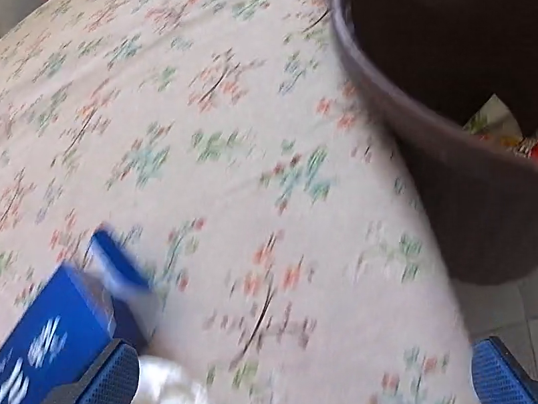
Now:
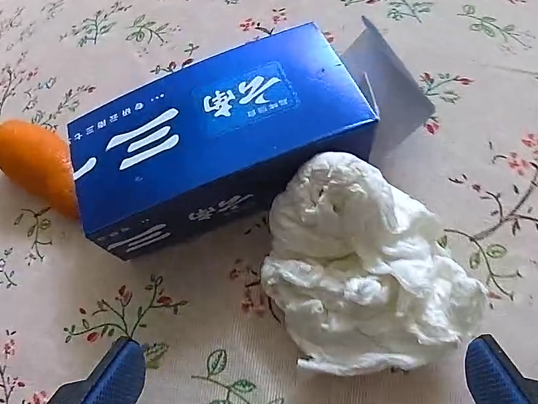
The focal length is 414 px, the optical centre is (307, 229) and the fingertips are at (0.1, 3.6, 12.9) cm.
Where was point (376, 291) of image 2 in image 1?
out of view
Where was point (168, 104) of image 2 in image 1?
[15, 359]
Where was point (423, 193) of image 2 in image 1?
[185, 347]
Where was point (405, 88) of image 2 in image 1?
[139, 282]
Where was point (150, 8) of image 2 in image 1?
out of view
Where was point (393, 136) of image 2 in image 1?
[153, 311]
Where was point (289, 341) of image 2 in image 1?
out of view
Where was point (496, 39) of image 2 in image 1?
[220, 160]
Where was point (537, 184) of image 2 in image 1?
[271, 297]
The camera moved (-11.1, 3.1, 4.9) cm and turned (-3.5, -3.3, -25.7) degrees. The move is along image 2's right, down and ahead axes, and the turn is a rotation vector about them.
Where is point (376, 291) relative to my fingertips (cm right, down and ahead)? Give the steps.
Same point in image 1: out of view, so can't triangulate
Estimated depth ≈ 11.8 cm
Right of the camera = (x - centre x) · depth / focal length = (376 - 307) · 11.8 / 414 = 2.0 cm
Down from the camera = (y - centre y) · depth / focal length = (291 - 229) · 11.8 / 414 = 1.8 cm
Offset = (right, down, depth) - fingertips = (2.0, 1.8, 11.8) - (0.1, 3.6, 12.9) = (1.9, -1.8, -1.1) cm
Between the fingers? no
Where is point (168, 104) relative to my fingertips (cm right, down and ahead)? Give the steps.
Same point in image 1: (15, 359)
Lens distortion: too large to triangulate
Estimated depth ≈ 13.5 cm
Right of the camera ≈ -4.9 cm
Down from the camera ≈ -4.4 cm
Offset = (right, down, depth) - fingertips = (-4.9, -4.4, 13.5) - (0.1, 3.6, 12.9) = (-5.0, -8.0, 0.6) cm
Between the fingers? no
